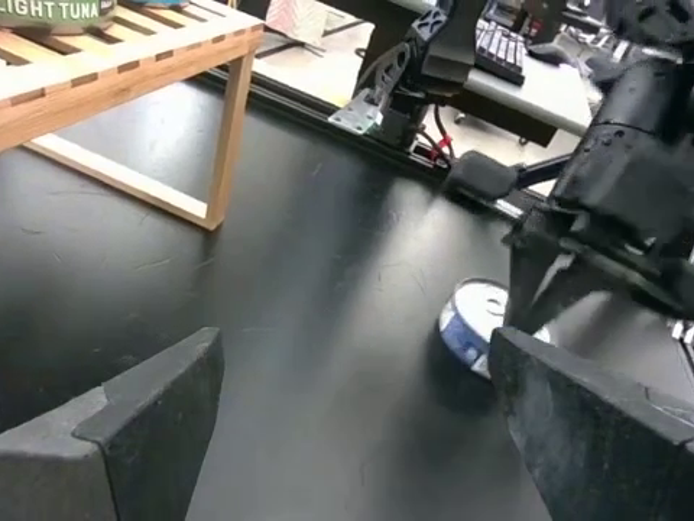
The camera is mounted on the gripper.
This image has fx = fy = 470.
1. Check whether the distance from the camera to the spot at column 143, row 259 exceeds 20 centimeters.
yes
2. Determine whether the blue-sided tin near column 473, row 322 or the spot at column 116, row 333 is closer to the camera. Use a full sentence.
Measured from the camera, the closer of the blue-sided tin near column 473, row 322 and the spot at column 116, row 333 is the spot at column 116, row 333.
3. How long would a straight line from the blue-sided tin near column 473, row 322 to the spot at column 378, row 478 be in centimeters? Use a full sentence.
The estimated distance from the spot at column 378, row 478 to the blue-sided tin near column 473, row 322 is 13.8 centimeters.
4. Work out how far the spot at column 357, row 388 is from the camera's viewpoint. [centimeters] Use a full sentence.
The camera's distance to the spot at column 357, row 388 comes out to 31.5 centimeters.
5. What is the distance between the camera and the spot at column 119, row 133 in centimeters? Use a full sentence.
The camera is separated from the spot at column 119, row 133 by 46.5 centimeters.
